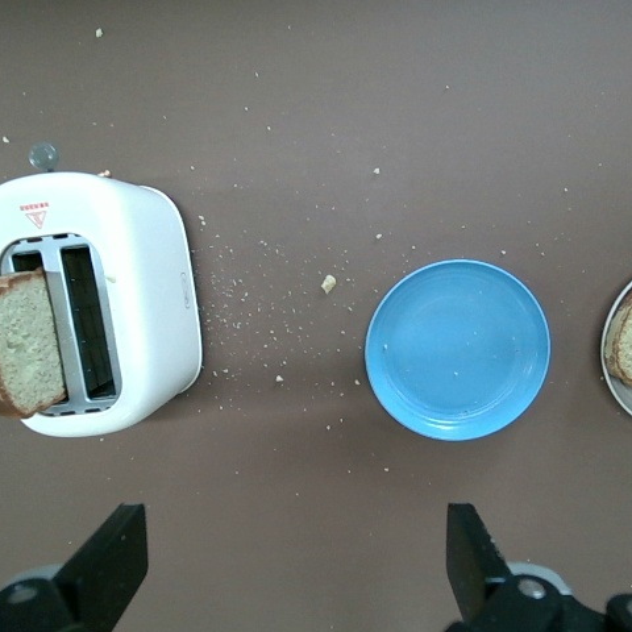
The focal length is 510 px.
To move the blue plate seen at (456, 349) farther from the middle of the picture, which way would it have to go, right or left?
right
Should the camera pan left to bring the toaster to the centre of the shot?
yes
